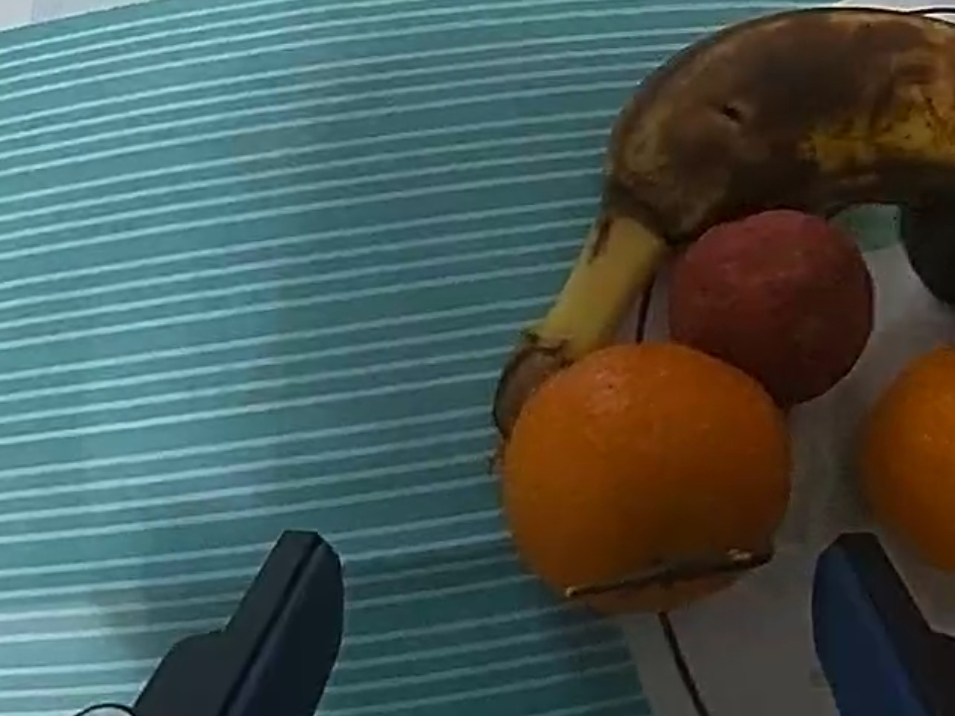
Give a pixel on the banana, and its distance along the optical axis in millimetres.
872,109, 145 mm
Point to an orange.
648,463
